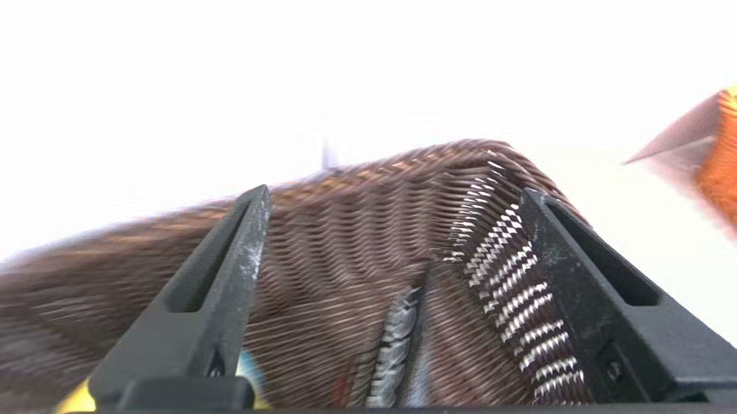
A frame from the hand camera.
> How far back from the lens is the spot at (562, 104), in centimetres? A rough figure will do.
26 centimetres
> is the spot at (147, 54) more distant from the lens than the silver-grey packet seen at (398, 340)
Nope
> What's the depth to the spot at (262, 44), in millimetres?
144 millimetres
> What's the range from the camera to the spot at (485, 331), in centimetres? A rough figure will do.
27 centimetres
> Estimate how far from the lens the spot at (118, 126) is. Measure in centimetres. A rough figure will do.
15 centimetres
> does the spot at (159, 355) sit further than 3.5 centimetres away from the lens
Yep
